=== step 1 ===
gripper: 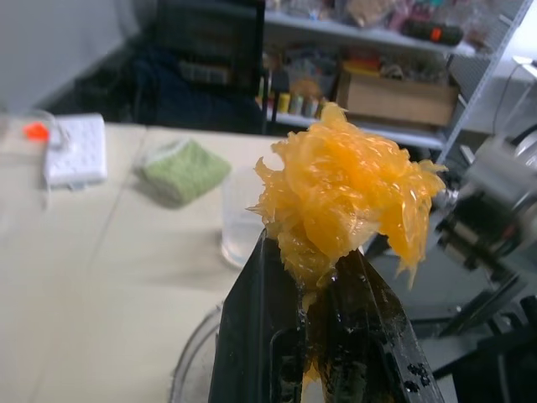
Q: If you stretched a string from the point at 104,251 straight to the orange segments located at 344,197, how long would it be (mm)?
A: about 458 mm
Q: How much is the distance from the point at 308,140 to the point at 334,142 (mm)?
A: about 6 mm
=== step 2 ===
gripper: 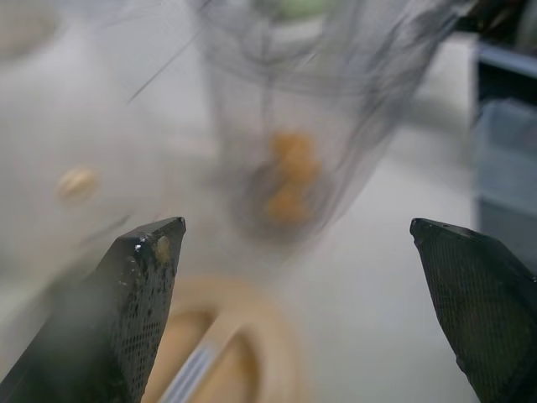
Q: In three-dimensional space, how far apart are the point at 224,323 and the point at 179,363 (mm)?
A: about 35 mm
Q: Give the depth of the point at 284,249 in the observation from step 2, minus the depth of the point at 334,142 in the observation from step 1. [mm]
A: 205 mm
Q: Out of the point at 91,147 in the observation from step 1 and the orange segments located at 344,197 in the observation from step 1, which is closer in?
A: the orange segments located at 344,197 in the observation from step 1
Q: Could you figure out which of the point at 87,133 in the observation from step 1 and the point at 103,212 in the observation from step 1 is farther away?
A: the point at 87,133 in the observation from step 1
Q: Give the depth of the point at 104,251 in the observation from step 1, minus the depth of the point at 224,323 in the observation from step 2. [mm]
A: 235 mm
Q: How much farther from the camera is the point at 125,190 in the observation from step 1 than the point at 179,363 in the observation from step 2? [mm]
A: 339 mm
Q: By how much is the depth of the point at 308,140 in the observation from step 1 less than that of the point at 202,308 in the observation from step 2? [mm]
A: 151 mm
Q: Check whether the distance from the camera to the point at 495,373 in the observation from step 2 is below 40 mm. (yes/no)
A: no
